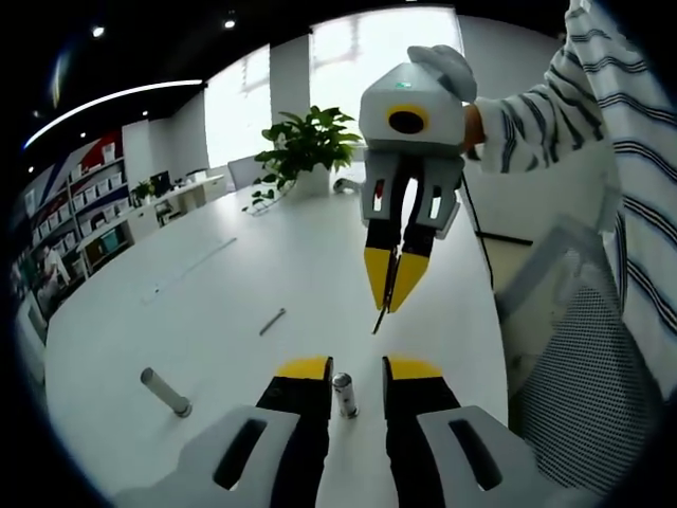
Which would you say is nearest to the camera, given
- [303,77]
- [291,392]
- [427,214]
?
[291,392]

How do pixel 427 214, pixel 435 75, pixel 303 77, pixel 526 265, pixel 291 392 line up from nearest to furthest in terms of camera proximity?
1. pixel 291 392
2. pixel 435 75
3. pixel 427 214
4. pixel 526 265
5. pixel 303 77

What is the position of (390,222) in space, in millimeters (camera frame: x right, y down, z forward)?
(28, -27, 165)

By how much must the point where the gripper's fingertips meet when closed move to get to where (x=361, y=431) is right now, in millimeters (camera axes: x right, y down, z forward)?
(3, 87, 34)

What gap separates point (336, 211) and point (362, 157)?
6.463 feet

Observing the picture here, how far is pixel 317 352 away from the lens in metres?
0.228

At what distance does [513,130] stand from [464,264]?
0.251 m

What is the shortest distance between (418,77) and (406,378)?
16.7 centimetres

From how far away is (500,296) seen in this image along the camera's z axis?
27.7 centimetres

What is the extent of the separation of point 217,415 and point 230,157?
395.2 cm

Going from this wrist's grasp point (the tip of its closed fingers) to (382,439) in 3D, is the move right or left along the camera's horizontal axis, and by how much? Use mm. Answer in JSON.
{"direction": "right", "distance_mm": 20}

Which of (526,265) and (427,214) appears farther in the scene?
(526,265)

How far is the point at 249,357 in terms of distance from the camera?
0.219m

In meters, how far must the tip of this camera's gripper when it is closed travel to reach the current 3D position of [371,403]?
0.094

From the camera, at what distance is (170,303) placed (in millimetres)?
296

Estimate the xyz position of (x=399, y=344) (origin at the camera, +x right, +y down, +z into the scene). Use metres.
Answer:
(0.051, 0.094, 0.233)

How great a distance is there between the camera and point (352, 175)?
120.2cm

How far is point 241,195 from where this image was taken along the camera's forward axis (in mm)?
1018

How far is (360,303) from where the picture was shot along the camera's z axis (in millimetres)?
298

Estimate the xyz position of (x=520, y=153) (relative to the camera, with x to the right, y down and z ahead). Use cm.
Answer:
(18.4, -11.5, 17.5)

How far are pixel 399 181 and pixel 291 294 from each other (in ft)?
0.745

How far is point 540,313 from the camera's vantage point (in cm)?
21.5

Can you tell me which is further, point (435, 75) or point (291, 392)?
point (435, 75)

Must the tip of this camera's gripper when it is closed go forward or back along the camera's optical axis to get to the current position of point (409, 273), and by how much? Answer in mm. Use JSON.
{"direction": "forward", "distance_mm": 41}

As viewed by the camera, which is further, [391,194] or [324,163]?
[324,163]

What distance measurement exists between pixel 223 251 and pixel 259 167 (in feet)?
4.349

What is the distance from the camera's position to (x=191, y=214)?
2.704ft
